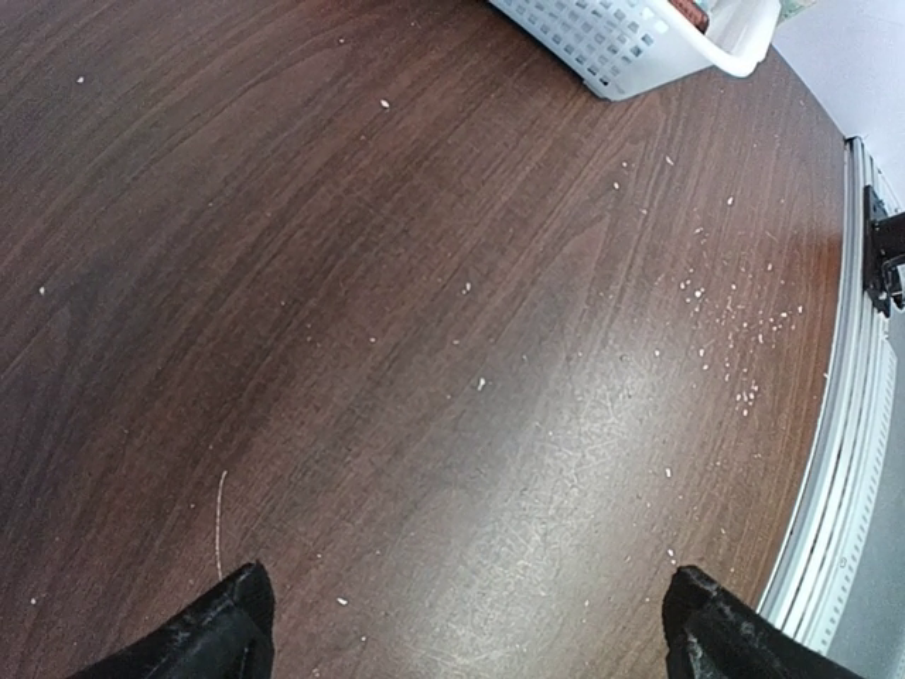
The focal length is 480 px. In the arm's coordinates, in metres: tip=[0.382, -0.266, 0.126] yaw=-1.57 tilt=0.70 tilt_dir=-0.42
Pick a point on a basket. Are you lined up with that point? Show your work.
Basket: at (629, 48)
Spot straight below the gripper: (383, 522)
Error right in the image ≈ 0.116 m
Error up in the image ≈ 0.256 m
Image right, in the arm's axes = (cos(yaw), sin(yaw)) = (cos(-1.57), sin(-1.57)) = (0.001, -1.000)
Image up, in the arm's axes = (-sin(yaw), cos(yaw)) = (1.000, 0.001)
Move = error right × image right + error up × image up = 0.116 × (0.001, -1.000) + 0.256 × (1.000, 0.001) = (0.256, -0.116) m
Target = tip + move = (0.382, -0.266) + (0.256, -0.116) = (0.638, -0.382) m
Length of the move = √(0.256² + (-0.116)²) = 0.281 m
Lined up (within 0.02 m)? 0.281 ≥ 0.02, so no
